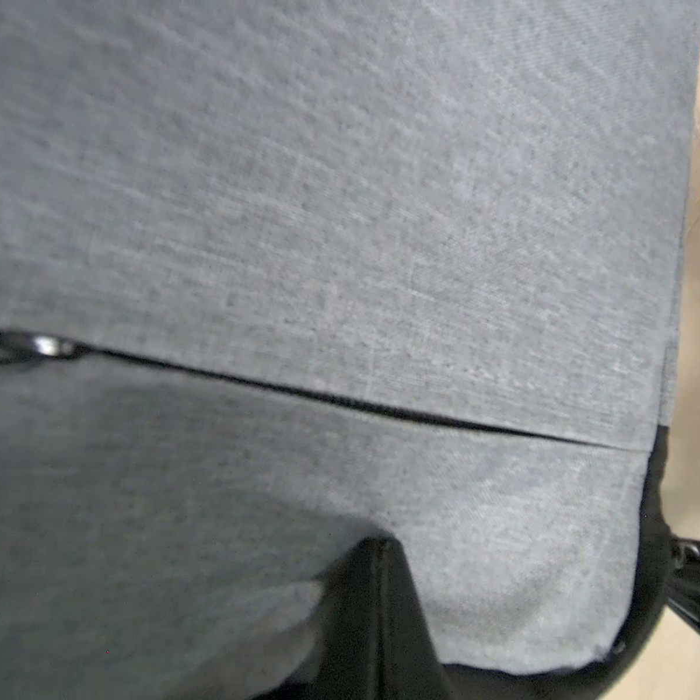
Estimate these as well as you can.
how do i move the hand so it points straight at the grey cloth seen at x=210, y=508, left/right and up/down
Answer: Left by 3.5 centimeters; up by 2.6 centimeters
